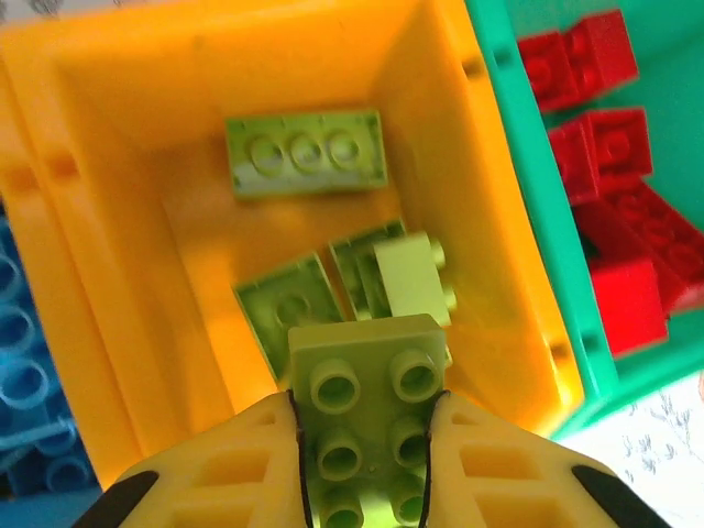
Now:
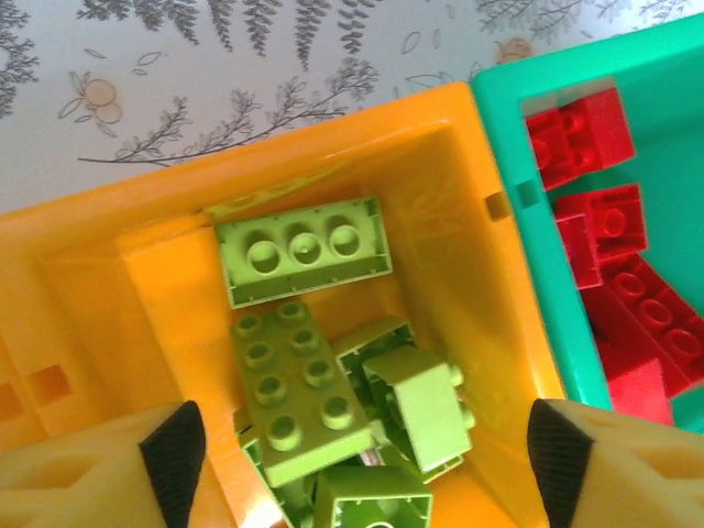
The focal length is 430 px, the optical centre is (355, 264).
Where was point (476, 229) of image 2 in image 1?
[453, 89]
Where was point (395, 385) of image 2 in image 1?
[377, 252]
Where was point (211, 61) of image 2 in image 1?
out of view
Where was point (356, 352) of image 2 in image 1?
[350, 243]
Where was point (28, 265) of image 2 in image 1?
[51, 69]
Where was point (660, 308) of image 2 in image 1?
[663, 228]
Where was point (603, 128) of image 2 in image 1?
[604, 47]
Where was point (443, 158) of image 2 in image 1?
[426, 28]
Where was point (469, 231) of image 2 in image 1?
[448, 95]
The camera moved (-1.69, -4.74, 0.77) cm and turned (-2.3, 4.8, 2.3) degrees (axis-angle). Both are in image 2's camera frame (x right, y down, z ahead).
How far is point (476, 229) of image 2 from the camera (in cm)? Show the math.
Same point in image 1: (453, 89)
Lens distortion: small
With the camera's turn undone = (453, 89) rotated by (2.3, -4.8, -2.3) degrees = (410, 68)
Parallax in y = 68 - 229 = -161 px
Pixels from centre = 68 - 264 = -196 px
Depth = (focal length * move down - pixels from centre * move ahead) / parallax = (430 * (-4.74) - (-196) * 0.77) / (-161) = (-2038.2 - (-150.92)) / (-161) = -1887.28 / (-161) = 11.7 cm
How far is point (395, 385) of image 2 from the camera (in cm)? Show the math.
Same point in image 1: (377, 252)
Lens distortion: small
With the camera's turn undone = (377, 252) rotated by (2.3, -4.8, -2.3) degrees = (340, 235)
Parallax in y = 235 - 385 = -150 px
Pixels from centre = 235 - 264 = -29 px
Depth = (focal length * move down - pixels from centre * move ahead) / parallax = (430 * (-4.74) - (-29) * 0.77) / (-150) = (-2038.2 - (-22.33)) / (-150) = -2015.87 / (-150) = 13.4 cm
